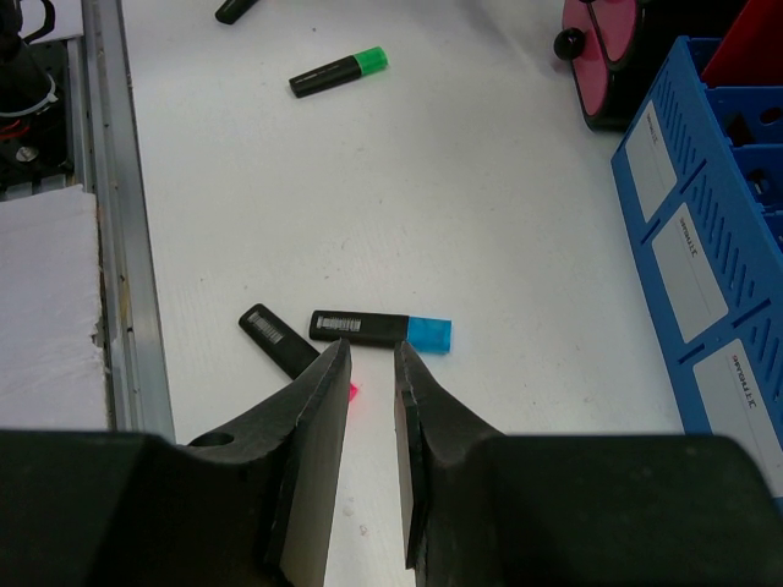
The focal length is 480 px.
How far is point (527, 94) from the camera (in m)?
0.497
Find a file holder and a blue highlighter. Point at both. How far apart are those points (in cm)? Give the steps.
File holder: at (697, 245), depth ~ 31.6 cm
Blue highlighter: at (379, 328), depth ~ 35.4 cm
Offset across the image ~ 22.1 cm
Depth offset = 35.4 - 31.6 = 3.8 cm
Distance = sqrt(offset across the image**2 + depth offset**2) = sqrt(22.1**2 + 3.8**2) = 22.4 cm
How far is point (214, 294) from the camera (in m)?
0.384
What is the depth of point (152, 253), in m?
0.403
